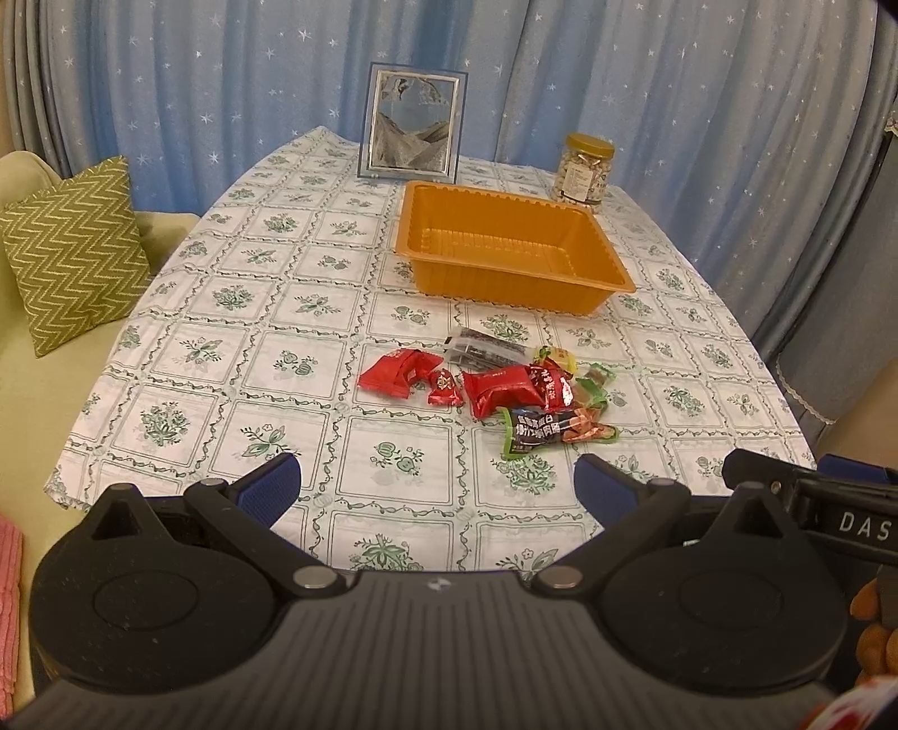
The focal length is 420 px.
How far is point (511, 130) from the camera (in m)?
0.88
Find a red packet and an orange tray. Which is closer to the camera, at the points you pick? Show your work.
Red packet: pixel (444, 393), depth ~ 35.6 cm
Orange tray: pixel (469, 242), depth ~ 57.8 cm
Comparison: 35.6 < 57.8
Answer: red packet
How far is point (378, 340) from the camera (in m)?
0.41
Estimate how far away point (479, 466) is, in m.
0.32
